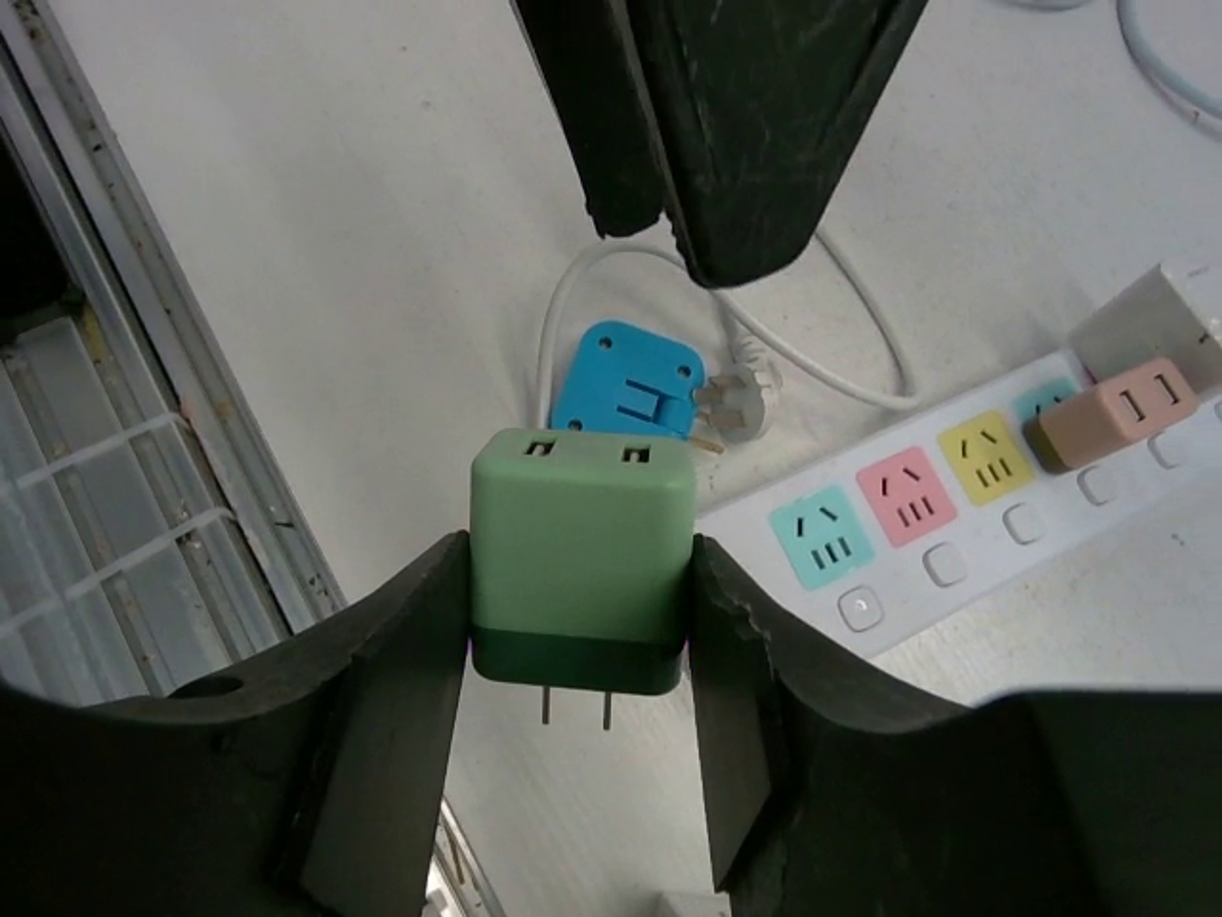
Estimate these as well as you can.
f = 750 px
Question: Imagine someone sliding the green plug over to the power strip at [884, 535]. Right or left, in the image?
Answer: Right.

Question: In terms of distance from the camera, is the green plug closer or farther than the power strip?
Answer: Closer.

Question: Would the robot find the green plug too wide for its fingers, which open to 0.018 m? Write 1 for yes and 0 for no.
Answer: 1

